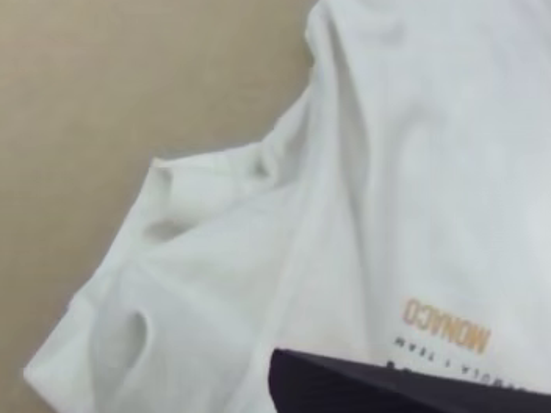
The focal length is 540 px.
Prompt: If I'm looking through this camera, how far away is pixel <104, 183>? No need to be exact.
Response: 9 inches

Prompt: Guess how far pixel <129, 8> is from the lens. No need to be exact.
Response: 11 inches

Prompt: Tell me the distance from the viewpoint to pixel <306, 232>. No need to be exact.
Response: 8 inches

Prompt: Work out how far pixel <462, 307> is from the camera's viewpoint. No need to be exact.
Response: 8 inches

Prompt: Camera distance of pixel <448, 21>? No need to be exact.
Response: 10 inches

Prompt: Report the depth value at pixel <443, 327>. No need to be exact.
Response: 8 inches

